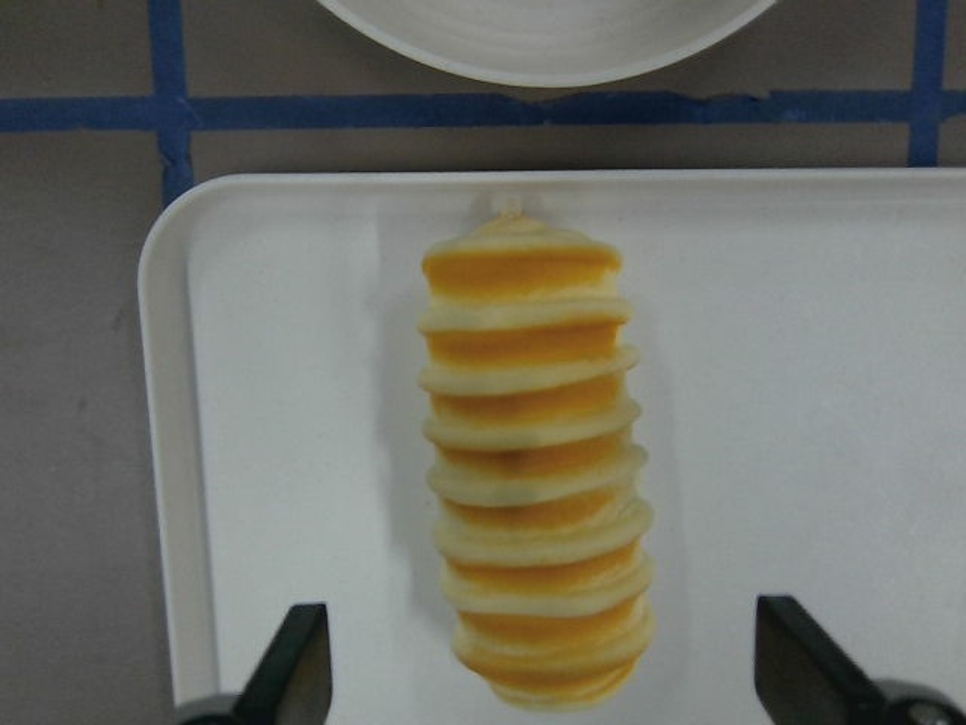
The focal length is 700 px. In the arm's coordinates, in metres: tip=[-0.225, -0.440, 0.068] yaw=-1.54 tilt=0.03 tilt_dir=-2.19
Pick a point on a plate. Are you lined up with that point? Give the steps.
Plate: pixel (796, 328)
Spot straight below the gripper: (526, 558)
Offset right in the image: about 0.092 m
Offset up in the image: about 0.060 m
Image right, in the arm's axes = (cos(yaw), sin(yaw)) = (cos(-1.54), sin(-1.54)) = (0.031, -1.000)
Image up, in the arm's axes = (-sin(yaw), cos(yaw)) = (1.000, 0.031)
Move = offset right * image right + offset up * image up = 0.092 * (0.031, -1.000) + 0.060 * (1.000, 0.031) = (0.063, -0.090) m
Target = tip + move = (-0.225, -0.440) + (0.063, -0.090) = (-0.162, -0.530) m
Distance to move = sqrt(0.063^2 + (-0.090)^2) = 0.110 m
Lined up (within 0.02 m)? 0.110 >= 0.02, so no
